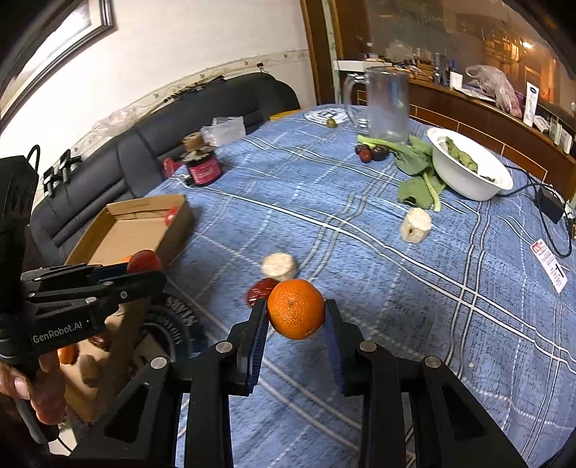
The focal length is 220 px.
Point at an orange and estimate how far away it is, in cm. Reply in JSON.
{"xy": [295, 310], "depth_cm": 10.4}
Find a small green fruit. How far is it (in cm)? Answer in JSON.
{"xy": [331, 123], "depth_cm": 42.8}
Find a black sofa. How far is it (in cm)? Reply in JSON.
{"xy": [143, 144], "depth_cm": 81.9}
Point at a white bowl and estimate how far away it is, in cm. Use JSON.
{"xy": [468, 180], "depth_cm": 20.5}
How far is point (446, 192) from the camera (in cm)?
25.0
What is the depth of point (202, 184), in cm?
34.4
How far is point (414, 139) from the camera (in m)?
0.322
